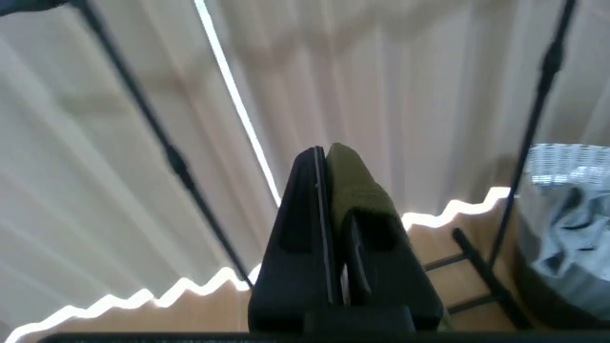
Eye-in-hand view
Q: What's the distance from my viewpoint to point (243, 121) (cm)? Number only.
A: 83
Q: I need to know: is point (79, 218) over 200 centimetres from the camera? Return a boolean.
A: false
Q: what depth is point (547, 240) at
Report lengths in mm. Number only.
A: 654
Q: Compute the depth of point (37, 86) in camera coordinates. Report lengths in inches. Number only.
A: 28
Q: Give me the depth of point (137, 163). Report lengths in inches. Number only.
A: 35
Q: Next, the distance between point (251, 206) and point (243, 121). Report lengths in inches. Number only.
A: 15
